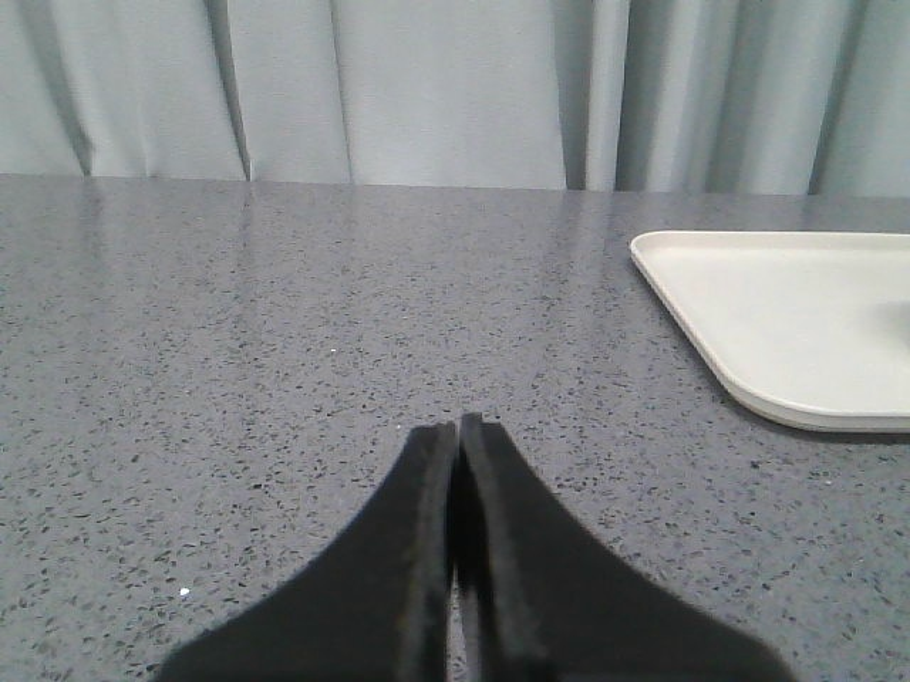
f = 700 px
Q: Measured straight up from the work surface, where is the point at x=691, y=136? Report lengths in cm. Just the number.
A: 4.5
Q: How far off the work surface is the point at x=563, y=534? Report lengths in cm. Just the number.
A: 9.7
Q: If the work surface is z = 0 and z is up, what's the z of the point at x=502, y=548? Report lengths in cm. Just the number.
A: 9.7
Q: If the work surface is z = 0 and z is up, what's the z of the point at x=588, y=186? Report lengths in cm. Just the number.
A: 0.0
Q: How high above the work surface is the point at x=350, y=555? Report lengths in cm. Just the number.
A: 9.8
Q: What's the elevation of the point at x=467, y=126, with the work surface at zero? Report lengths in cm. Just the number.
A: 5.2
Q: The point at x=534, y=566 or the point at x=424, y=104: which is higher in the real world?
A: point at x=534, y=566
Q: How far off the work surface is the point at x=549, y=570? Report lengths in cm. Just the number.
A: 10.0
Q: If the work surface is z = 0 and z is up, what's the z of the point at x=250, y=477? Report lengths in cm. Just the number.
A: 0.0
